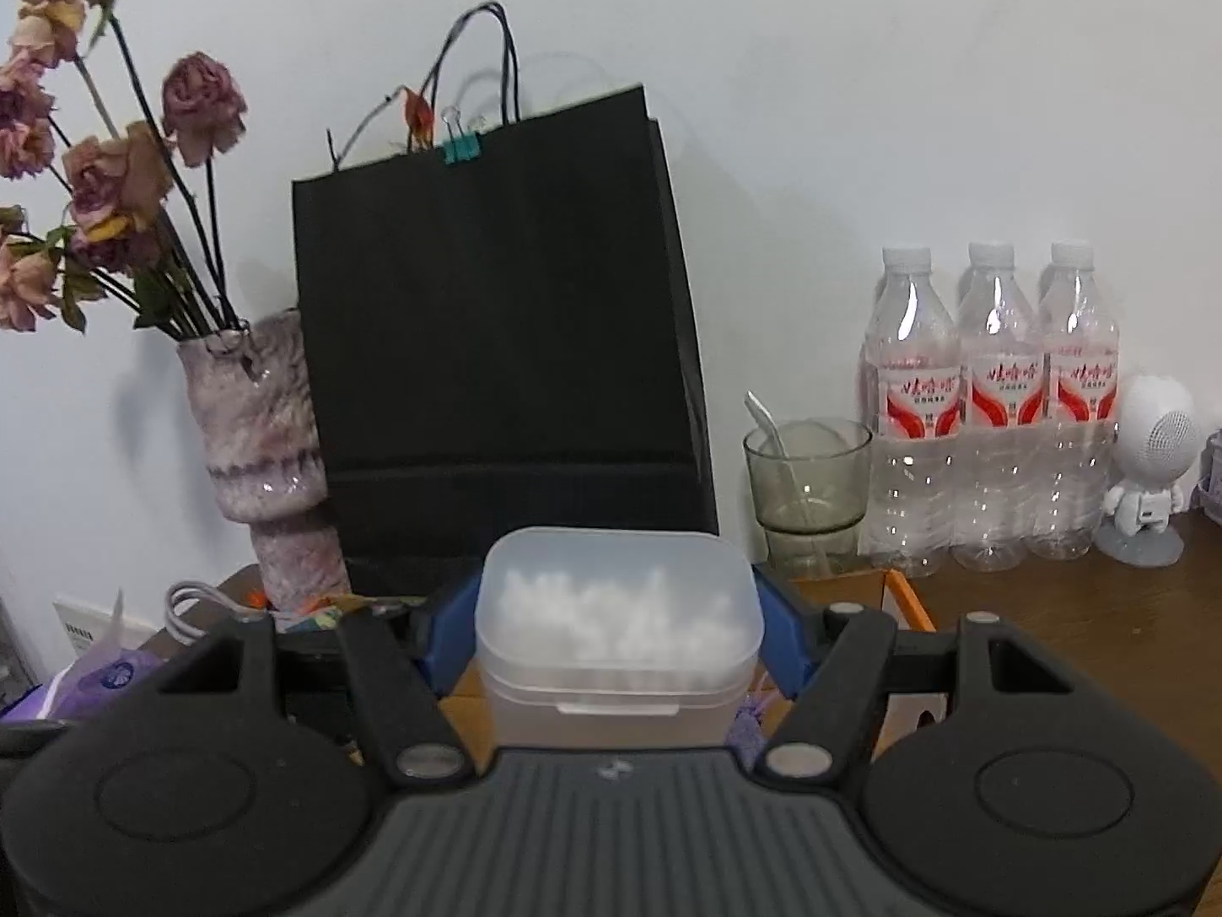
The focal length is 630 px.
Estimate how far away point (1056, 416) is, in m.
0.35
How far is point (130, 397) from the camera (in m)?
0.61
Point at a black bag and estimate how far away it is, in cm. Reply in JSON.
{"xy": [499, 317], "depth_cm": 35.7}
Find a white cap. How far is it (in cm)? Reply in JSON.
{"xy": [902, 260], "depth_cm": 36.4}
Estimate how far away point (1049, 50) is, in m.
0.32
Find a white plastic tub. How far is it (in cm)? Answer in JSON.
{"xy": [612, 640], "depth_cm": 10.6}
